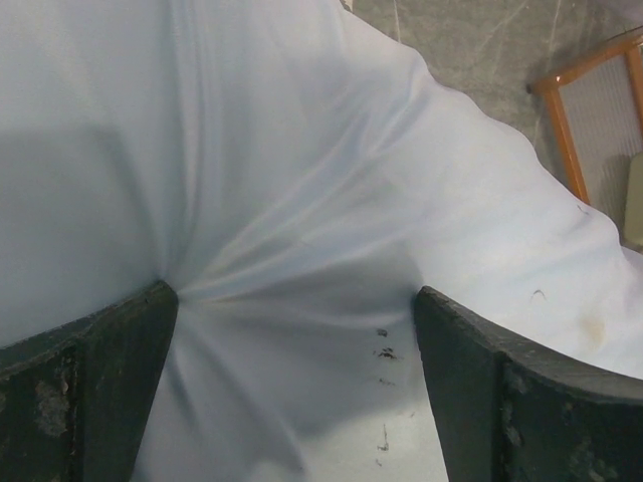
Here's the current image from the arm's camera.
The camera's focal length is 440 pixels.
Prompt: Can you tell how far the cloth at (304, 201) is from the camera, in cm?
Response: 16.5 centimeters

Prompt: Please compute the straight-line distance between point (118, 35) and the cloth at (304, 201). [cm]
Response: 8.8 centimeters

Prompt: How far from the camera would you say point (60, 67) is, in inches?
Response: 5.6 inches

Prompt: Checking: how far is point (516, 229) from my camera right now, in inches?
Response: 7.6 inches

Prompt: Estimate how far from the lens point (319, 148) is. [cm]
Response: 16.9 centimeters

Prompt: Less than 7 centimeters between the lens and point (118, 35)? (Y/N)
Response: N

